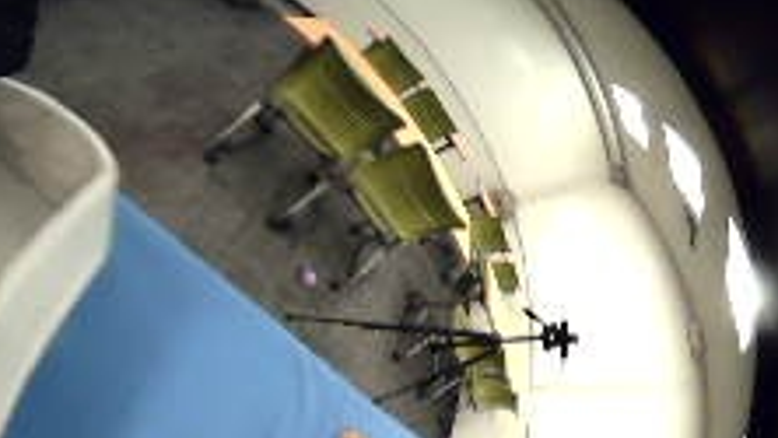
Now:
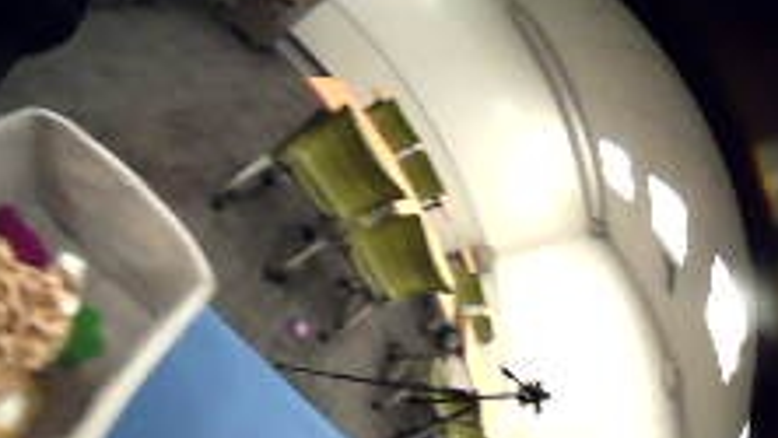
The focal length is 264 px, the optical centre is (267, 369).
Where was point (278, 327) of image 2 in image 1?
[285, 277]
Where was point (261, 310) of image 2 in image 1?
[264, 259]
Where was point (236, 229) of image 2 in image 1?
[234, 181]
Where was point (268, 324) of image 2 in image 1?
[272, 273]
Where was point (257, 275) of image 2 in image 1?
[259, 225]
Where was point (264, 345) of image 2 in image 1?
[270, 296]
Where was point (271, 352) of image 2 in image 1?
[279, 303]
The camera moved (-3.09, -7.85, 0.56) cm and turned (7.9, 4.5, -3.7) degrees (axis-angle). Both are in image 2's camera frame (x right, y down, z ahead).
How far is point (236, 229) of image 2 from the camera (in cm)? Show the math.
Match in image 1: (234, 181)
Lens distortion: too large to triangulate
Depth by eye ≈ 134.5 cm
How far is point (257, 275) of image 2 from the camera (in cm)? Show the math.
Match in image 1: (259, 225)
Lens distortion: too large to triangulate
Depth by eye ≈ 139.3 cm
